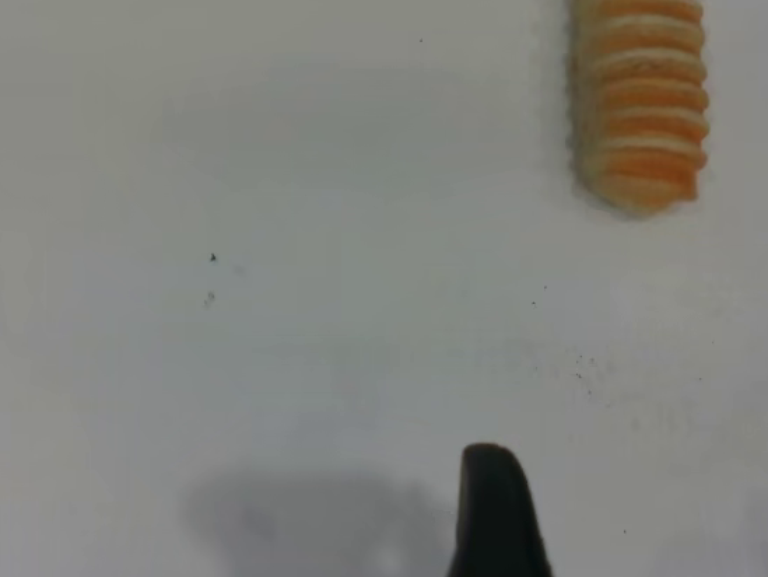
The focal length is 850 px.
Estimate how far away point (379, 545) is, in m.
0.410
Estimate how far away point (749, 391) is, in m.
0.428
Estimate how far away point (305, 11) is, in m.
0.472
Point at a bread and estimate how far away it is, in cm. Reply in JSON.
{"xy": [640, 84], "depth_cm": 42.0}
